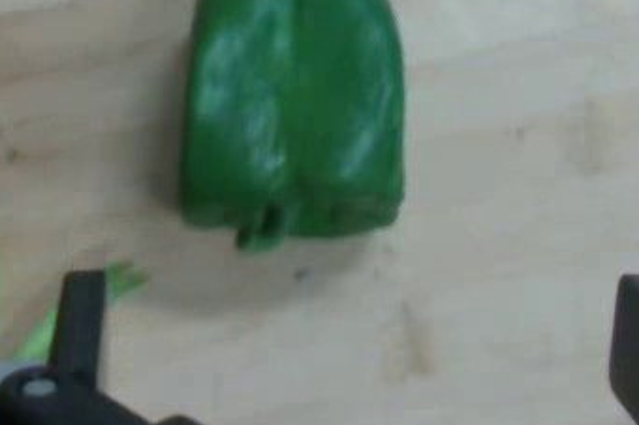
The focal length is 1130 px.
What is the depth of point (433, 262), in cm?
34.7
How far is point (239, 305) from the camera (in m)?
0.35
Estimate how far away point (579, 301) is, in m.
0.34
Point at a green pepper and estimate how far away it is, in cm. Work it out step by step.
Pixel: (296, 102)
Edges: (187, 100), (403, 100)
Apparent size = 403 - 187 = 216 px
Physical size ~ 5.7 cm
Distance from the camera = focal length * physical size / apparent size = 1130 * 5.7 / 216 = 29.8 cm
